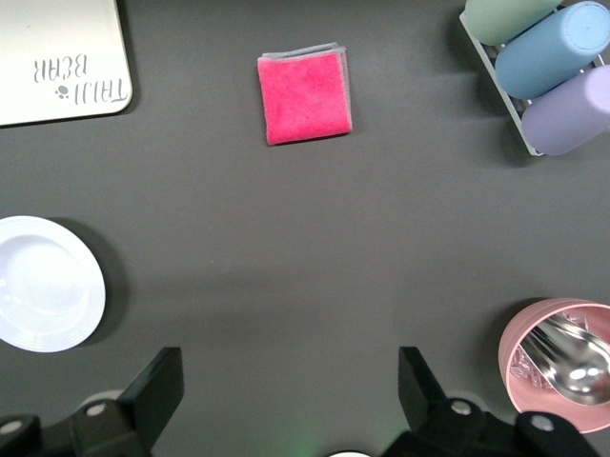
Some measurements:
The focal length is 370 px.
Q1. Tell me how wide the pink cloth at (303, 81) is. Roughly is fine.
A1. 0.12 m

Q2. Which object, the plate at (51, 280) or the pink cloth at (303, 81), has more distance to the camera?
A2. the plate

